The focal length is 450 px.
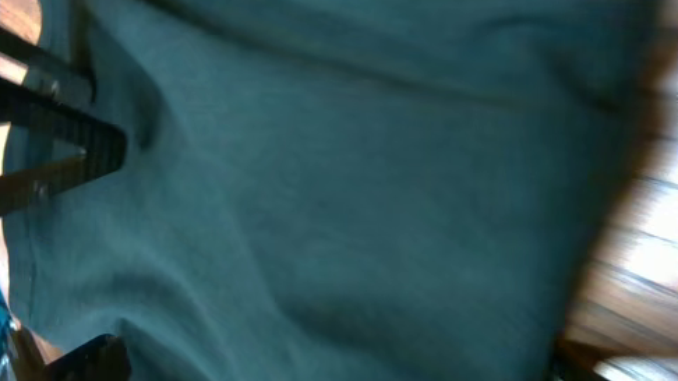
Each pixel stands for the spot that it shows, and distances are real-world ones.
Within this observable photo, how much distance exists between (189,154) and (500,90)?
0.340 feet

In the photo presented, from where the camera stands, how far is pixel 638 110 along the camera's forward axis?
3.14 inches

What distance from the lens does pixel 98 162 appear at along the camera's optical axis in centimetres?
14.9

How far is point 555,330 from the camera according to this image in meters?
0.09

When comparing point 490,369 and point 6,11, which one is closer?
point 490,369

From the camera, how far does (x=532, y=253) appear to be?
0.09m

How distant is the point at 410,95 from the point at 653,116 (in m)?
0.04

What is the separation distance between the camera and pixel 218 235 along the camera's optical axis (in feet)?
0.49

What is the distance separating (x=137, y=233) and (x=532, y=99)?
159 millimetres

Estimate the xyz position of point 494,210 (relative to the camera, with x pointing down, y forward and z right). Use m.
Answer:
(0.004, 0.095, 0.032)

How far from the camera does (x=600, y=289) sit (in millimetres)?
87

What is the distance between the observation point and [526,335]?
0.10 meters

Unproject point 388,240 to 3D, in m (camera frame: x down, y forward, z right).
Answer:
(0.012, 0.110, 0.012)

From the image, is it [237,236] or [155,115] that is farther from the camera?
[155,115]

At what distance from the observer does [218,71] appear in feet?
0.45

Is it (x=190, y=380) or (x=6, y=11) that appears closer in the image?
(x=190, y=380)

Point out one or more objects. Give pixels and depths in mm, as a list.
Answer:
- cloth (334, 197): 119 mm

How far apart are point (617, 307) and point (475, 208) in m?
0.03
